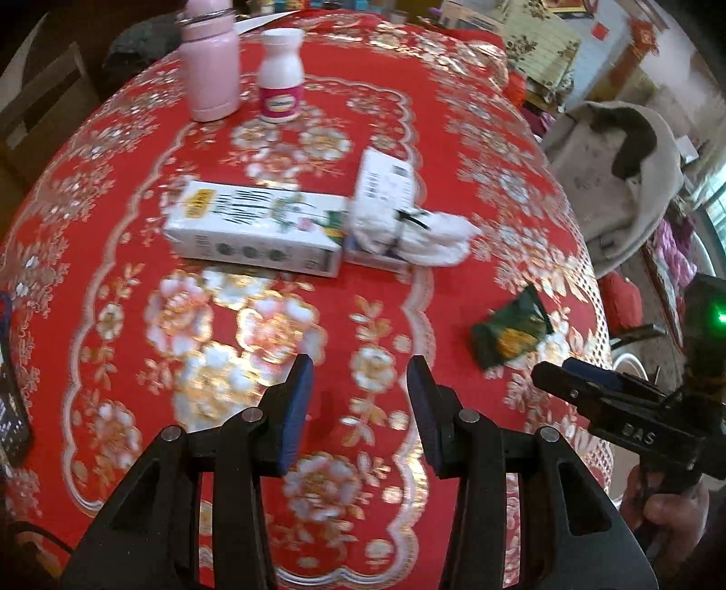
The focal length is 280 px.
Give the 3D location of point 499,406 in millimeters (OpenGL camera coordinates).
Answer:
(105, -82, -179)

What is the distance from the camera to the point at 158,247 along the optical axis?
177 mm

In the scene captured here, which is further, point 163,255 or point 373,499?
point 163,255

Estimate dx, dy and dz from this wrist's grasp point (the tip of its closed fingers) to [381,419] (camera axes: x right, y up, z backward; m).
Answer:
(0.015, -0.041, -0.033)

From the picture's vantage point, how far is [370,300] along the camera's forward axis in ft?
0.635

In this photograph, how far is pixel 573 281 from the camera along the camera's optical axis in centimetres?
25.3

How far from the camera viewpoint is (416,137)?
0.289 meters

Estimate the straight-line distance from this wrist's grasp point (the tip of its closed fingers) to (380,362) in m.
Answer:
0.050

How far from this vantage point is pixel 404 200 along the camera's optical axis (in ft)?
0.697

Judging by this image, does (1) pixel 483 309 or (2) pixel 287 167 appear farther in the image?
(2) pixel 287 167

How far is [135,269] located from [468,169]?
34.7 cm

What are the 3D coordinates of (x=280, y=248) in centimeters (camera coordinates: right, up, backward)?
(-4.7, 2.9, -16.2)

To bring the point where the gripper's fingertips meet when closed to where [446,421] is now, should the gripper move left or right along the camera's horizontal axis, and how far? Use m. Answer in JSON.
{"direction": "right", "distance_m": 0.028}

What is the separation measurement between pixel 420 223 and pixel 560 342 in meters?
0.185

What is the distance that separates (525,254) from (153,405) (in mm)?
342

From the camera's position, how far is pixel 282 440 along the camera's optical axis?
0.071 metres

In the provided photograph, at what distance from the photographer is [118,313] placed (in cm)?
15.1

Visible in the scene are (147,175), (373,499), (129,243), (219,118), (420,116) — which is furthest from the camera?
(420,116)

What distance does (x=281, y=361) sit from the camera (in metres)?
0.166

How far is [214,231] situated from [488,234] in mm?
233

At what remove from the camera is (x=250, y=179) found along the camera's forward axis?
0.713 feet

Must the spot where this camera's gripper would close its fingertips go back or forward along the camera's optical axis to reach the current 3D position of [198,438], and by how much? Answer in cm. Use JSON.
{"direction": "back", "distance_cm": 6.0}

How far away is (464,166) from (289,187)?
20.2 centimetres

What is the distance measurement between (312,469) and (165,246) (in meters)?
0.191

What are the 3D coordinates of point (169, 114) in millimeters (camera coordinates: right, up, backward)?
(-248, 239, -244)

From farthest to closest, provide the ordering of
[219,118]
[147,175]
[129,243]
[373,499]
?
[219,118] > [147,175] > [129,243] > [373,499]
